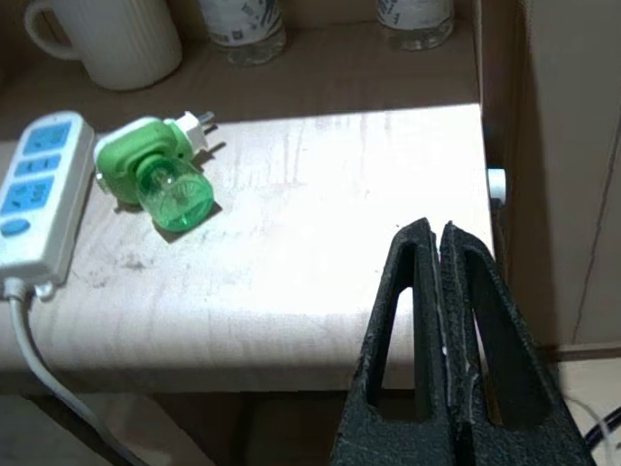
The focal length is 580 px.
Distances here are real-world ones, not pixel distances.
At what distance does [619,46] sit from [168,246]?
0.47 m

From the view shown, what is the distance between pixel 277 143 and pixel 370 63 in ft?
0.39

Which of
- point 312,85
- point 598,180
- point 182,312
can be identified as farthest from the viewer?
point 598,180

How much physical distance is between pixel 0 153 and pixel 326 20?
12.24 inches

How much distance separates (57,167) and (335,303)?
0.25 metres

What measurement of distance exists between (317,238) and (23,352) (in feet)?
0.68

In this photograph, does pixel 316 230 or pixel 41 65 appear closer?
pixel 316 230

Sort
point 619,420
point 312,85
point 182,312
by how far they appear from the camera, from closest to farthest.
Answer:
1. point 182,312
2. point 312,85
3. point 619,420

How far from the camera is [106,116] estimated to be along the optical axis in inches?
21.68

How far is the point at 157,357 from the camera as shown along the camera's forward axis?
1.308 ft

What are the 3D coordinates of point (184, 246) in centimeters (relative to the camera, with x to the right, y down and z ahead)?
(-8.7, 1.0, 42.8)

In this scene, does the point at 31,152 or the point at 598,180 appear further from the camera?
the point at 598,180

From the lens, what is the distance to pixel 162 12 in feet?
1.80

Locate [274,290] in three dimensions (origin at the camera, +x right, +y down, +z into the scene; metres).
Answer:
(-0.021, 0.037, 0.380)

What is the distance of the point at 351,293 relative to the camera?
0.36 m

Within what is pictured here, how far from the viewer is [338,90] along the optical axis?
50.6 cm

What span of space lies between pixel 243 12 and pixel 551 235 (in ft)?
1.76

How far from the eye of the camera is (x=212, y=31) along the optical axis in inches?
21.18

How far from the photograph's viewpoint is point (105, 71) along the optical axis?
557 millimetres

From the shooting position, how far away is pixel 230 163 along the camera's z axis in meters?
0.48

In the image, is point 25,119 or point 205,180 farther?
point 25,119

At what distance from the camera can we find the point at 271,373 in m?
0.39

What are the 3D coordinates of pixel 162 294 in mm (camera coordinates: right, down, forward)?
(-97, 42, 404)
